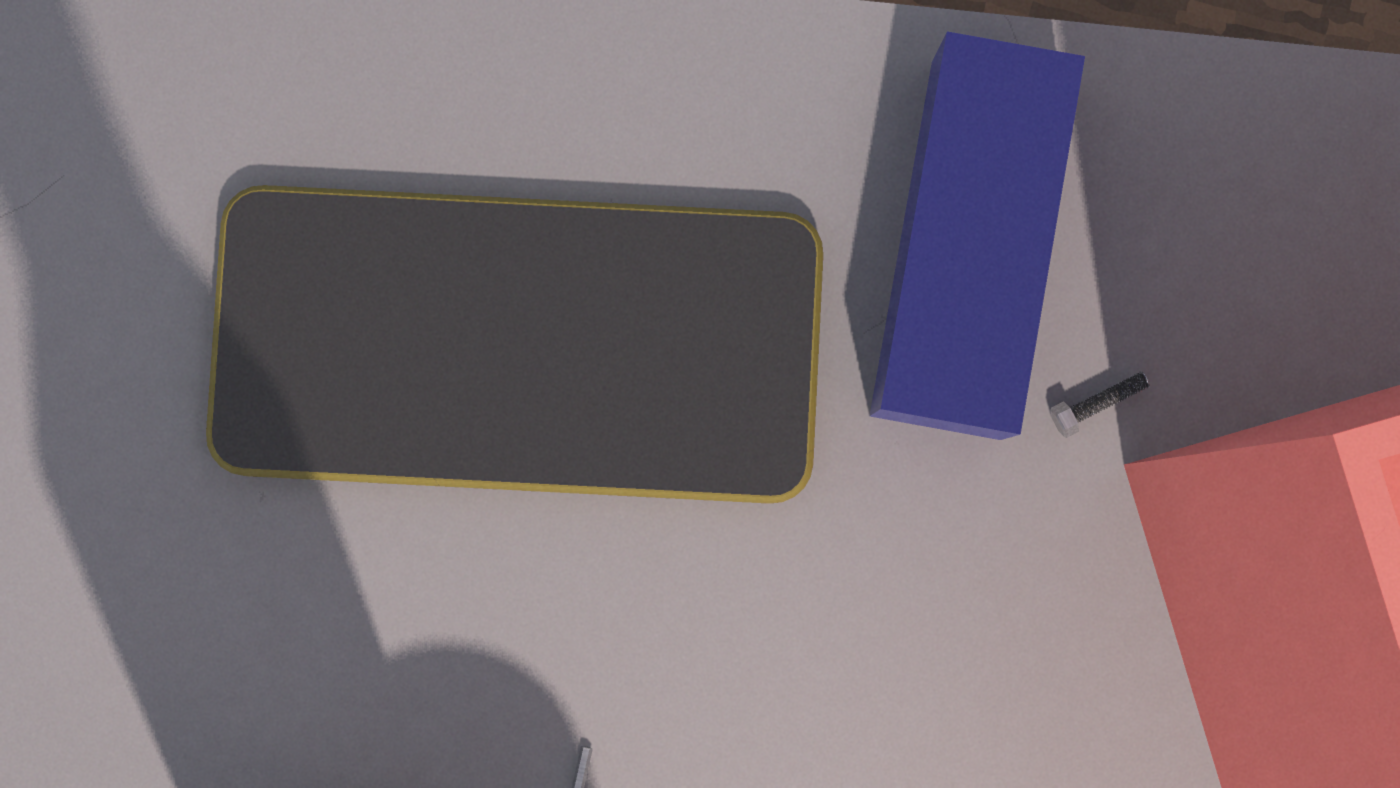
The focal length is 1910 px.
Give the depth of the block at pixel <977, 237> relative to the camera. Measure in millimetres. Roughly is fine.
483 millimetres.
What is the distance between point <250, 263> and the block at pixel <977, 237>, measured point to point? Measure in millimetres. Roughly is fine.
191 millimetres.
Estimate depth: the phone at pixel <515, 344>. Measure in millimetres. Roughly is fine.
505 millimetres.
